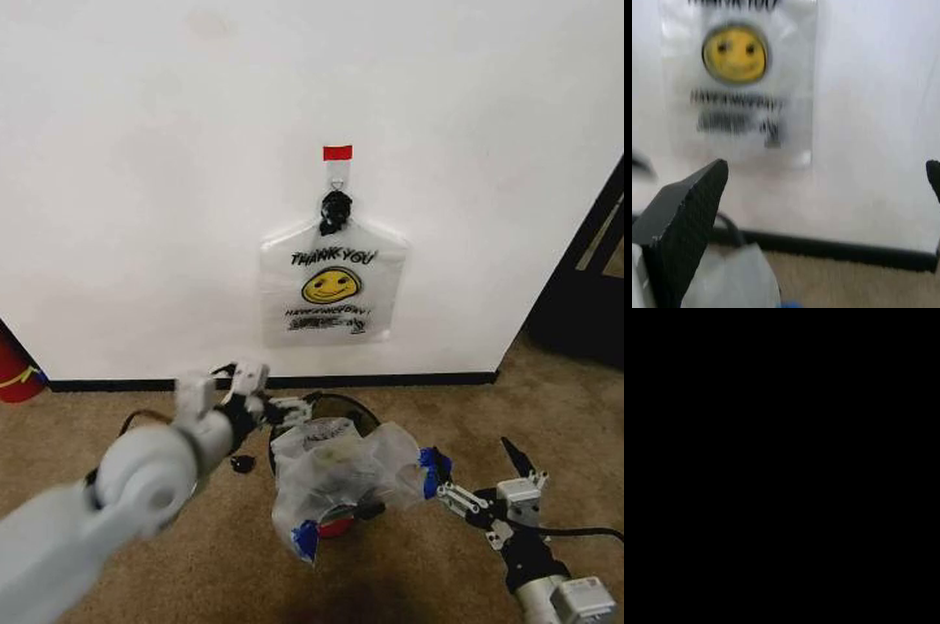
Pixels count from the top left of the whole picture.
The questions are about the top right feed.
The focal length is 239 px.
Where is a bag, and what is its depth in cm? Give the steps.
Position in the image: (738, 72)
Edges: (664, 75), (812, 75)
Apparent span = 812 - 664 = 148 px
Actual span ≈ 30.9 cm
Depth = focal length × actual span / apparent span = 239 × 30.9 / 148 = 49.9 cm
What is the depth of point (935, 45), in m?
0.447
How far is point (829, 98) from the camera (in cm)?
50.3
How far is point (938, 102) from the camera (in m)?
0.482
